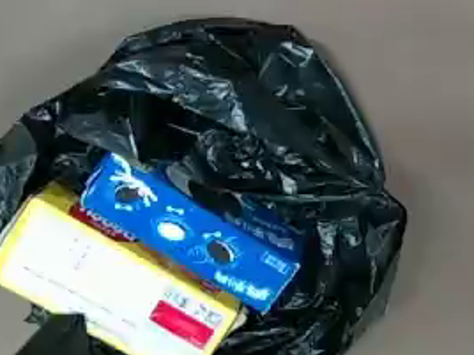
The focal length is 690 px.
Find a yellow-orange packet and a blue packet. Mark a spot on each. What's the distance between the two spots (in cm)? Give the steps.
Yellow-orange packet: pixel (117, 281), depth ≈ 58.5 cm
Blue packet: pixel (195, 228), depth ≈ 54.5 cm
Offset across the image ≈ 9.1 cm
Depth offset = 58.5 - 54.5 = 4.0 cm
Distance = sqrt(offset across the image^2 + depth offset^2) = sqrt(9.1^2 + 4.0^2) = 9.9 cm
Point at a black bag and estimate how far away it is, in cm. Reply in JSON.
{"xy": [294, 115], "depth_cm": 49.5}
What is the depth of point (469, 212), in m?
0.603
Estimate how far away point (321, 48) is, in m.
0.566
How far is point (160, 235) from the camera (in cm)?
54.8
